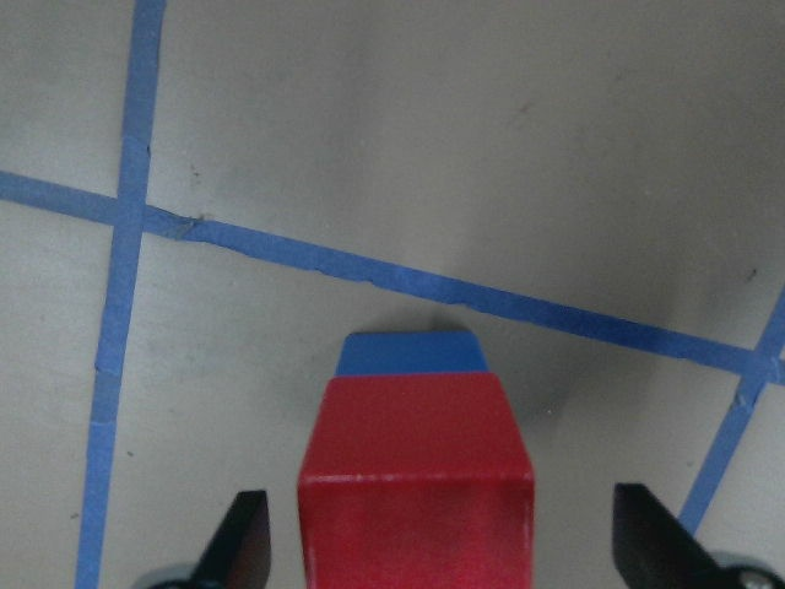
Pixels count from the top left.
wrist-cam gripper alignment to the blue block at [412, 352]	Left: 1 cm; up: 4 cm
the red block at [417, 477] distance to camera	12 cm
forward reach from fingertips to the blue block at [412, 352]	4 cm
